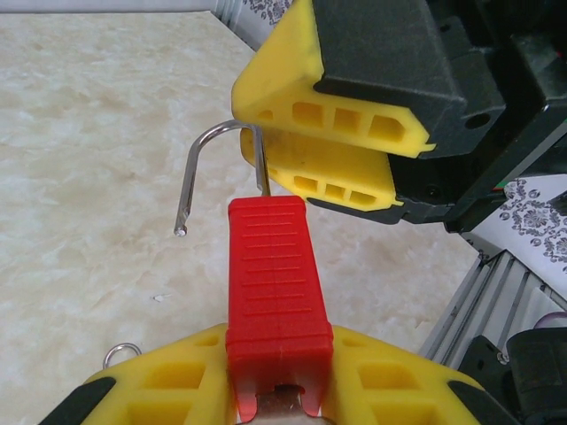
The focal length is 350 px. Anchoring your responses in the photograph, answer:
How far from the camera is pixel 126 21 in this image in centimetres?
59.3

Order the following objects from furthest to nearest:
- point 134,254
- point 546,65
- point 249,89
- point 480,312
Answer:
point 480,312, point 134,254, point 249,89, point 546,65

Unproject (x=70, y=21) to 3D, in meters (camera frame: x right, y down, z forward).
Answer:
(-0.322, -0.301, 0.535)

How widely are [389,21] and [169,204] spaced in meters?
0.337

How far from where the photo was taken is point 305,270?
3.10 inches

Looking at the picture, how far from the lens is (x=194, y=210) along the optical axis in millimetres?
400

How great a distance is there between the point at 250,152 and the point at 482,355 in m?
0.422

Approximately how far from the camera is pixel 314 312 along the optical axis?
72 millimetres

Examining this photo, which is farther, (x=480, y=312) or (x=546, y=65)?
(x=480, y=312)

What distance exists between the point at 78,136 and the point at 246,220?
39.9 centimetres

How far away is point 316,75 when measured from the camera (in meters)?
0.088

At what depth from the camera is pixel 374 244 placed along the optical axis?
18.61 inches

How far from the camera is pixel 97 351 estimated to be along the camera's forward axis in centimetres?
27.8

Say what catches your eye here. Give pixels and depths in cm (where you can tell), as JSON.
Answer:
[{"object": "thin silver wire shackle", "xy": [190, 172]}, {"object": "ribbed red plastic padlock", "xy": [273, 275], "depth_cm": 7.8}]

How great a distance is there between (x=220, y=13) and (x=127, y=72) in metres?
0.344

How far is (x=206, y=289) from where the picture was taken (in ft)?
1.135

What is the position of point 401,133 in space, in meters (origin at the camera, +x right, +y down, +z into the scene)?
(0.035, -0.023, 0.098)

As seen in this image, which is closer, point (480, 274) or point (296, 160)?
point (296, 160)
